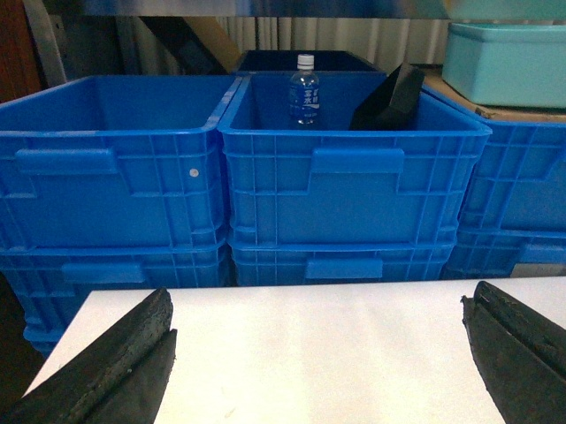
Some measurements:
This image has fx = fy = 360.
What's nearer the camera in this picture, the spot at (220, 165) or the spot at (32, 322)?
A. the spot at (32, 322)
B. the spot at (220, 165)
B
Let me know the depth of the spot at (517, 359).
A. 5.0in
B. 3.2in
B
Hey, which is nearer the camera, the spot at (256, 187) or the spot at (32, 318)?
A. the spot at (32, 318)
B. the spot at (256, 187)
B
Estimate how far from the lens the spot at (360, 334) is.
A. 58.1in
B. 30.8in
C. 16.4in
C
